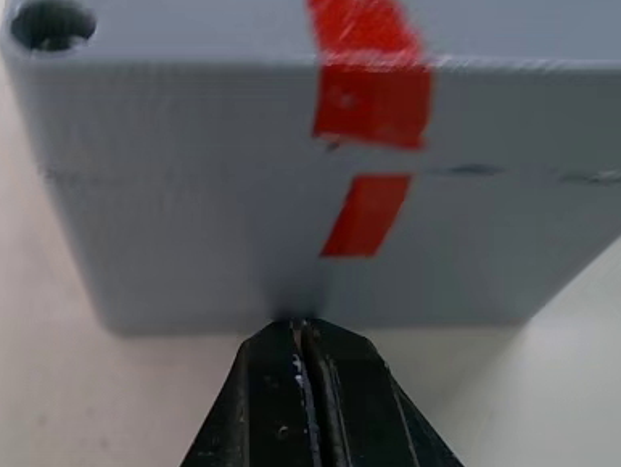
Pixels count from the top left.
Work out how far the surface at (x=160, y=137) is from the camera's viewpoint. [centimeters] 6.1 cm
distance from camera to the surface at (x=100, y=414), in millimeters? 89 mm
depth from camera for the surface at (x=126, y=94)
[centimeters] 5.8 cm
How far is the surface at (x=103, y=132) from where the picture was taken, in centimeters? 5.9 cm
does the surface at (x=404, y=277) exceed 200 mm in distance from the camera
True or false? false
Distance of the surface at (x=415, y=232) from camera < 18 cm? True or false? true
